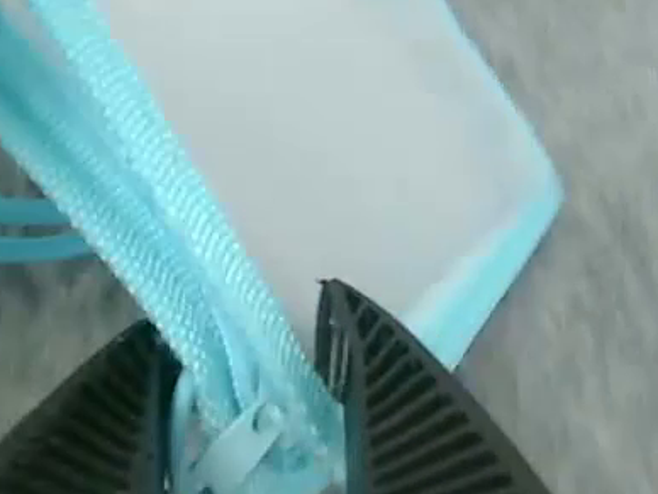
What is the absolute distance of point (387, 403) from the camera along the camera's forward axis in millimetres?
105

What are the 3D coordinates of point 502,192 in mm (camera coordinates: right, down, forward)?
(58, -18, 253)

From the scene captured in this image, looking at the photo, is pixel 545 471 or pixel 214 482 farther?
pixel 545 471

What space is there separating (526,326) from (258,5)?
142 mm

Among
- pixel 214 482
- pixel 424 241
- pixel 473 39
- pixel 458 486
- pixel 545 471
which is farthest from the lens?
pixel 473 39

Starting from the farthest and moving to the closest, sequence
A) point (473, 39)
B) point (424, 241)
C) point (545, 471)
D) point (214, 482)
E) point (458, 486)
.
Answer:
point (473, 39) → point (545, 471) → point (424, 241) → point (214, 482) → point (458, 486)

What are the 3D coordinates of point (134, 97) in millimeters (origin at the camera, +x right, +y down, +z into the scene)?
(-29, -23, 114)

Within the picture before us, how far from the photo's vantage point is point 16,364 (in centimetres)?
20.5

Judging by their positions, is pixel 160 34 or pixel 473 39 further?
pixel 473 39

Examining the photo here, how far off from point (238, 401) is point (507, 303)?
0.166m

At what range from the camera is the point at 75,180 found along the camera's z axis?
11.5 centimetres

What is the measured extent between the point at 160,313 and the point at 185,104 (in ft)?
0.193

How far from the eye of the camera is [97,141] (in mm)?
117

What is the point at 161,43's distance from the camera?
0.527 ft

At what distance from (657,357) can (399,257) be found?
0.442ft

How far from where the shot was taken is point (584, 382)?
26.6 cm

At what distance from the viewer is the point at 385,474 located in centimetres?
9.3

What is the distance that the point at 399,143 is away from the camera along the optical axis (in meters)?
0.219

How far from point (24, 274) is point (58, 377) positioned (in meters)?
0.030

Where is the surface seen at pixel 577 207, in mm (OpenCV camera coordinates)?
(93, -15, 288)

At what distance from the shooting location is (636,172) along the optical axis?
0.992ft

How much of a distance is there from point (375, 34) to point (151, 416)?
16.6 cm

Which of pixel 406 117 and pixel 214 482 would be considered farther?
pixel 406 117
